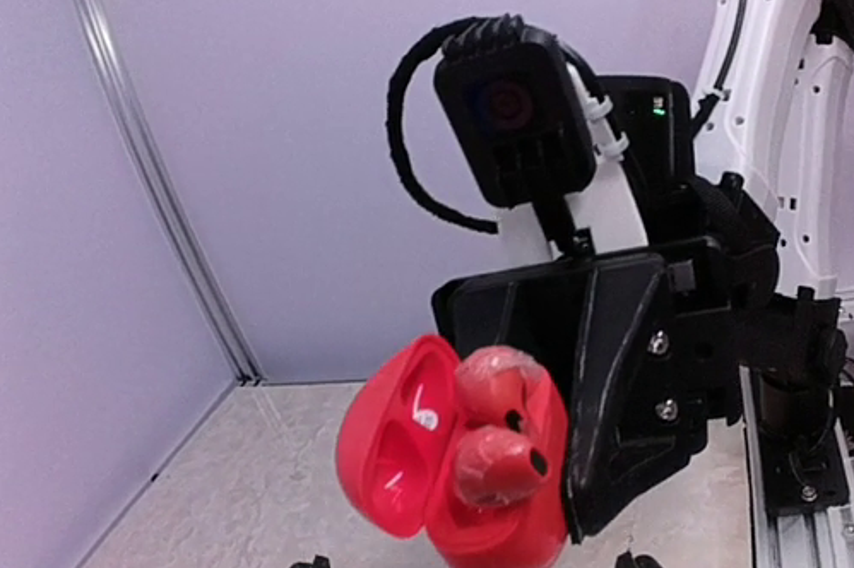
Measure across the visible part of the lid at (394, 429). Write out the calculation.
Physical span ≈ 2.1 cm
Edge pixels: (346, 414), (445, 445)
Span in pixels = √((445 − 346)² + (445 − 414)²) = 104 px
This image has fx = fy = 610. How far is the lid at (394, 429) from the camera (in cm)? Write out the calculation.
Distance from the camera = focal length × physical span ÷ span in pixels = 610 × 2.1 ÷ 104 = 12.3 cm
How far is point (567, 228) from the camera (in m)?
0.194
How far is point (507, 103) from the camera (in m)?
0.159
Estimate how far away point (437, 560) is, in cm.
48.0
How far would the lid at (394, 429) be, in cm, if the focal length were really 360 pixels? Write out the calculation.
Distance from the camera = focal length × physical span ÷ span in pixels = 360 × 2.1 ÷ 104 = 7.3 cm
